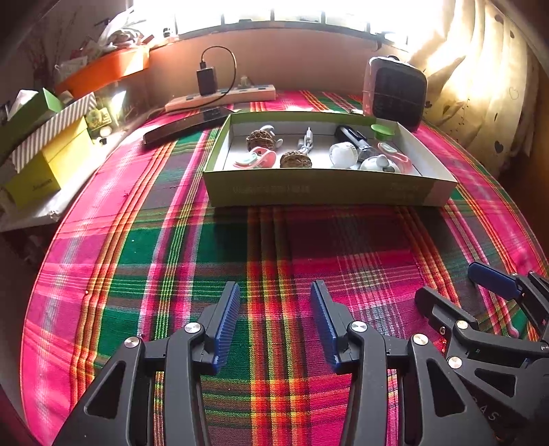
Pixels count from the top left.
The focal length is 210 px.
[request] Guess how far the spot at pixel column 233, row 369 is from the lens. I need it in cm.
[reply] about 9.7 cm
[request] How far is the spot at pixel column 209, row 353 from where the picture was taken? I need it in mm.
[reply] about 67 mm
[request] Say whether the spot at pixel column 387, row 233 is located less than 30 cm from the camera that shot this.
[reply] yep
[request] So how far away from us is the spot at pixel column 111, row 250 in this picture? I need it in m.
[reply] about 0.148 m
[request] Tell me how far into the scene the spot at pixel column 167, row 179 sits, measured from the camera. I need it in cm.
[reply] about 21.0 cm
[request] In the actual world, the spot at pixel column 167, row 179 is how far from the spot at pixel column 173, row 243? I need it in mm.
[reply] about 96 mm
